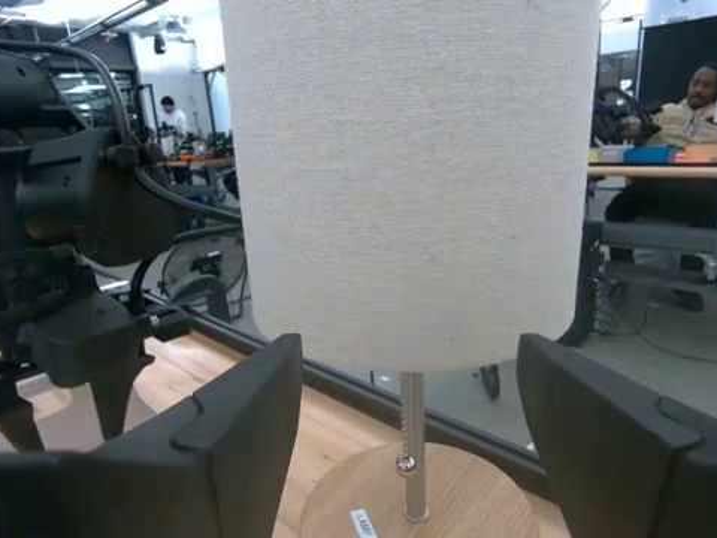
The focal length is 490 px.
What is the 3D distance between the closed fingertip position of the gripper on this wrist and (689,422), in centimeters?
5.4

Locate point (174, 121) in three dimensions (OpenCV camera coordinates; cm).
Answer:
(-182.1, -145.6, 482.2)

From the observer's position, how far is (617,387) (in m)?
0.077

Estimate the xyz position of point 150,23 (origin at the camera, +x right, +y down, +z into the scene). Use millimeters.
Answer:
(-1993, -2355, 4660)

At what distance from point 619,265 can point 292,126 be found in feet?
8.769

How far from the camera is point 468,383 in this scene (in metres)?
1.924

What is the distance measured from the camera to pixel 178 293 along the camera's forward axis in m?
0.674

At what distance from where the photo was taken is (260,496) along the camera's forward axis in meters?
0.076

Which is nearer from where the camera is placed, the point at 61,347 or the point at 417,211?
the point at 417,211

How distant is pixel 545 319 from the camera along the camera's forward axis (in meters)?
0.192

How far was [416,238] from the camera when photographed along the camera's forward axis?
18.3 centimetres

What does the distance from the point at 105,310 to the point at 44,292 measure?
0.038 metres

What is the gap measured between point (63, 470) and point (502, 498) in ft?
1.057

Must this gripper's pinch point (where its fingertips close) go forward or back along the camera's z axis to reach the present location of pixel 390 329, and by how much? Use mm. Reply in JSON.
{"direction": "forward", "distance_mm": 84}

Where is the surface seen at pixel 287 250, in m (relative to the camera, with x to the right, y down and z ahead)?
(-0.028, -0.007, 0.196)

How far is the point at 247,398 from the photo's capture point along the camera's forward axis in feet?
0.239

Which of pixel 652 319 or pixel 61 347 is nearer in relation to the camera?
pixel 61 347

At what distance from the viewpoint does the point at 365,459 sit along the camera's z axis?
34.8 centimetres

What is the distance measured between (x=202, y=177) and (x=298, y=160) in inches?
173.98

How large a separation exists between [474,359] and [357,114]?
104 millimetres

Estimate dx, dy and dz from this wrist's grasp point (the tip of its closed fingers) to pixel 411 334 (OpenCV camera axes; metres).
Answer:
(0.008, 0.007, 0.083)

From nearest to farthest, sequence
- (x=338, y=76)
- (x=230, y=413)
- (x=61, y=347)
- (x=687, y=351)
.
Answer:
1. (x=230, y=413)
2. (x=338, y=76)
3. (x=61, y=347)
4. (x=687, y=351)

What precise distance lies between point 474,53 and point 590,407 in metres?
0.132

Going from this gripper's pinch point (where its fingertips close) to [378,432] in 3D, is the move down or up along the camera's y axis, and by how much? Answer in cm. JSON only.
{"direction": "down", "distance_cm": 12.6}

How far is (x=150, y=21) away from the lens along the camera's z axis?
465.2cm

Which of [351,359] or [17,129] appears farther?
[17,129]

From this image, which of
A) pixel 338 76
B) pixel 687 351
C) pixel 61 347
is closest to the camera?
pixel 338 76
